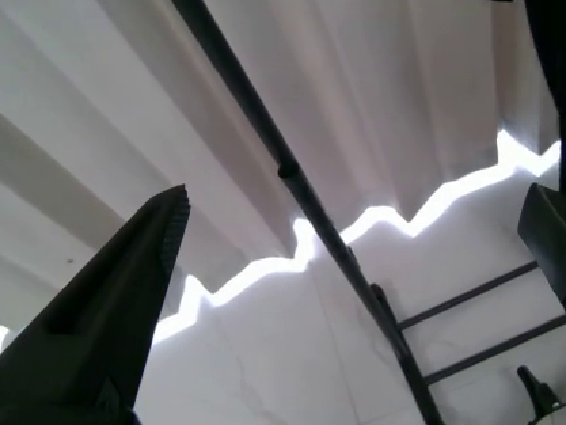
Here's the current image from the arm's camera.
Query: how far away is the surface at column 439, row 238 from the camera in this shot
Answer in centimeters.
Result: 113.9 cm or so.
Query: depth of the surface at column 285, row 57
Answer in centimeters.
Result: It's roughly 84.1 cm from the lens.
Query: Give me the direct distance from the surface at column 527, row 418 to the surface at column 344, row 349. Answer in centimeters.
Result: Best guess: 42.6 cm.
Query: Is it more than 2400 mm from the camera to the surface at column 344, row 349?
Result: no
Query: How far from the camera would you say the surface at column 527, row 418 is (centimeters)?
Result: The camera is 87.5 cm from the surface at column 527, row 418.
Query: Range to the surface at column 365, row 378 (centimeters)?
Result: The camera is 104.3 cm from the surface at column 365, row 378.
